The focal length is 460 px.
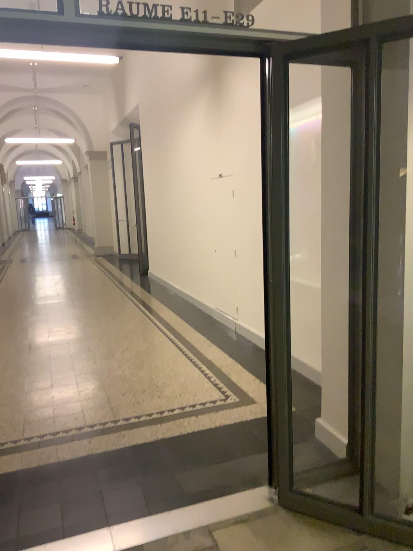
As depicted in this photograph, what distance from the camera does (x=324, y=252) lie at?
193cm

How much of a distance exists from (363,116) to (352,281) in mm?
698

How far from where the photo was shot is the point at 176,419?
3.13 metres

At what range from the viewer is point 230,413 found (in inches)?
126

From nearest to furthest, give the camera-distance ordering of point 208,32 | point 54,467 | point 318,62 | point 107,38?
point 107,38 → point 208,32 → point 318,62 → point 54,467

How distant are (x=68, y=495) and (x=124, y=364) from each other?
1.94 metres

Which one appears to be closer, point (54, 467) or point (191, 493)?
point (191, 493)

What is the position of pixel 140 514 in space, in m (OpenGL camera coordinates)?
(-0.31, -1.17, -2.19)

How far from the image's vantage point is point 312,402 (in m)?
2.99

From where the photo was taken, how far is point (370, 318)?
1897mm

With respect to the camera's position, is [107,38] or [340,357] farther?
[340,357]

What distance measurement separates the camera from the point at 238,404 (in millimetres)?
3328

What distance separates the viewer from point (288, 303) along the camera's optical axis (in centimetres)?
212

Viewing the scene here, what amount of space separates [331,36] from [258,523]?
2.22 meters

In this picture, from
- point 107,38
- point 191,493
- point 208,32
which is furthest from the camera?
point 191,493

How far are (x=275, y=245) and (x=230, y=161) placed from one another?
9.84 ft

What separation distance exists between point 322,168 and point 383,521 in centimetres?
158

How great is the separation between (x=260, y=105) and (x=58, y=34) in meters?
0.86

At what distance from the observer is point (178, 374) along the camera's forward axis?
13.0ft

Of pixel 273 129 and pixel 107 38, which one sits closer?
pixel 107 38

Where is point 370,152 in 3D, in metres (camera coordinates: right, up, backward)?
(0.66, 0.47, -1.85)

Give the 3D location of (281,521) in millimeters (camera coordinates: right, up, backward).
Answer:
(358, -1180, -2148)

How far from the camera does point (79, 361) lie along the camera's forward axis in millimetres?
4344
